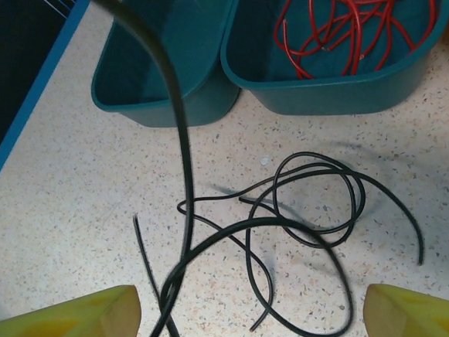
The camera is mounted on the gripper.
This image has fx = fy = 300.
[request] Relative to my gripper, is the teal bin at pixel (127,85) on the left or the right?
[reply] left
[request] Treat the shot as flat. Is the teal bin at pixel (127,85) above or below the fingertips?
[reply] above
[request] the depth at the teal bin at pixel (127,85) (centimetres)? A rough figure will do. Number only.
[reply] 36
